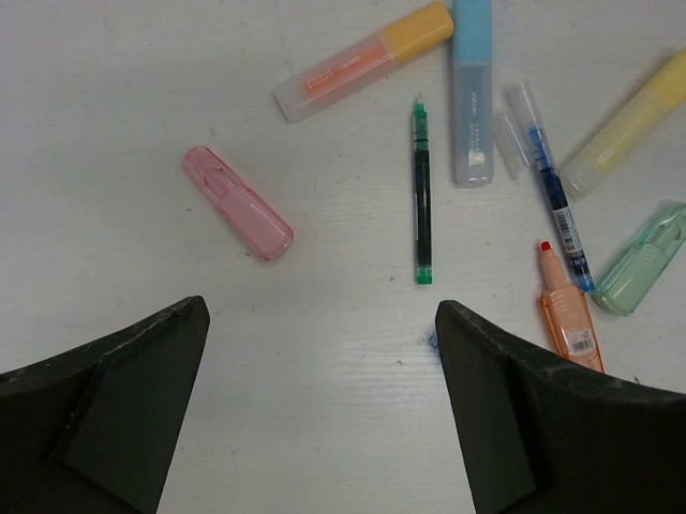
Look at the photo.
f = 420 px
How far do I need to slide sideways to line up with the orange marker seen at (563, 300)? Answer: 15.0 cm to the right
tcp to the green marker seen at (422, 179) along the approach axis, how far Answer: around 12.8 cm
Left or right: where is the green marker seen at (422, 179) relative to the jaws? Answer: right
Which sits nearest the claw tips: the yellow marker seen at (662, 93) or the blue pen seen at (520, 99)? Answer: the blue pen
